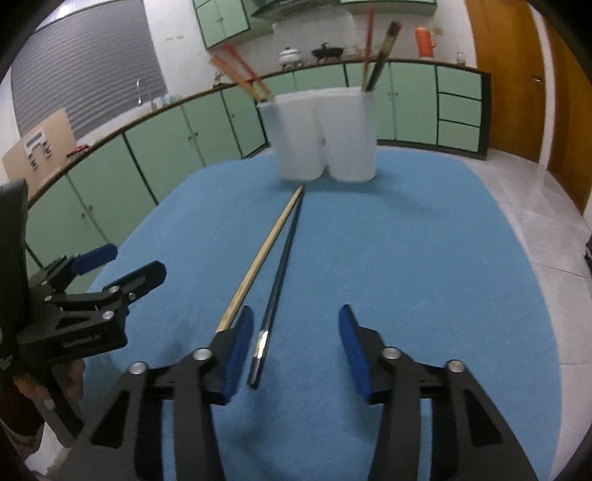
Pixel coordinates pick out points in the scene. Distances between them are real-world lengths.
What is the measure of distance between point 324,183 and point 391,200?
100 millimetres

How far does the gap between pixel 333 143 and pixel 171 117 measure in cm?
153.5

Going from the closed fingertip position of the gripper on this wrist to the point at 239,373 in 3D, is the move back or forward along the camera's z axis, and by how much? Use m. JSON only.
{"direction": "back", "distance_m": 0.047}

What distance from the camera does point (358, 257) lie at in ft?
0.640

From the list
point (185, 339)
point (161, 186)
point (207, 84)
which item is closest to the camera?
point (185, 339)

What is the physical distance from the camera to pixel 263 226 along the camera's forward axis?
0.258m

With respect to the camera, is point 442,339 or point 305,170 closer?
point 442,339

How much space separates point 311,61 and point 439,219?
8.179 ft

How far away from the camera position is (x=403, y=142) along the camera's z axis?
1.627m

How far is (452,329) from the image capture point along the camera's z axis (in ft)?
0.413

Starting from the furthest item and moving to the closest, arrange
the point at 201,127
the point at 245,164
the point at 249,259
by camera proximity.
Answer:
the point at 201,127 > the point at 245,164 > the point at 249,259

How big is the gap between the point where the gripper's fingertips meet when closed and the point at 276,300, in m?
0.050

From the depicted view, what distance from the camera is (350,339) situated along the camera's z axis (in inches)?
3.71

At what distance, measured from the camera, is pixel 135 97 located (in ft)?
4.120

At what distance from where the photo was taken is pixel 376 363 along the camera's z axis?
72mm

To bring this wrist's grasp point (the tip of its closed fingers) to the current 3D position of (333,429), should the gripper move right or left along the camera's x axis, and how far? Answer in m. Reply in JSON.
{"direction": "right", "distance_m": 0.021}

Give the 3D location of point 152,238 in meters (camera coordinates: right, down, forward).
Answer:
(-0.225, -0.021, 0.306)

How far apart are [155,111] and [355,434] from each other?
1733 mm

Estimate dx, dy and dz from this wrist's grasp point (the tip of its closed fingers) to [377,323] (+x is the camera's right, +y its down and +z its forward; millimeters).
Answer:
(56, 13, 17)

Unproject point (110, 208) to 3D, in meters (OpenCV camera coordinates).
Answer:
(-1.128, -0.267, 1.019)

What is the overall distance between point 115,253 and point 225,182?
245 millimetres

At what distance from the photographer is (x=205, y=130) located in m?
1.506

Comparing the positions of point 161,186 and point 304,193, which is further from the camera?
point 161,186

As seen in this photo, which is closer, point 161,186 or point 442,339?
point 442,339

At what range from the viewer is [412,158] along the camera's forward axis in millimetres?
326

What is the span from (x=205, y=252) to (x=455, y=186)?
335 millimetres

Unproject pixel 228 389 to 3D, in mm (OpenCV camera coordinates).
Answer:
(-23, 47, 65)
